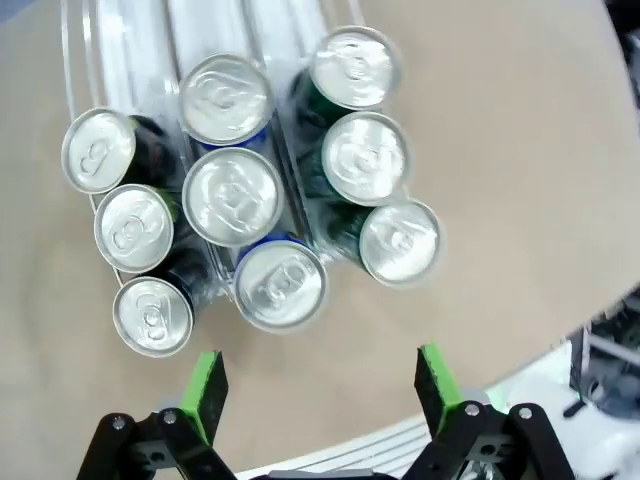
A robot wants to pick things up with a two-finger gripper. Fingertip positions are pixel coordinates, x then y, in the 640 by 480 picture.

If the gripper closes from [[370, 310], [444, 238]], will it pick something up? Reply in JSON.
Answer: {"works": false, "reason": "off_balance"}

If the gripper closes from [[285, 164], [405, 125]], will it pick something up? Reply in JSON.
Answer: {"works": true}

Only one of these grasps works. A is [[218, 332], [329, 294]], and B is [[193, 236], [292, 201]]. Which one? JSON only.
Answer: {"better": "B", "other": "off_balance"}

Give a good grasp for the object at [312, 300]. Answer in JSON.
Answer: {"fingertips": [[176, 217], [295, 179]]}

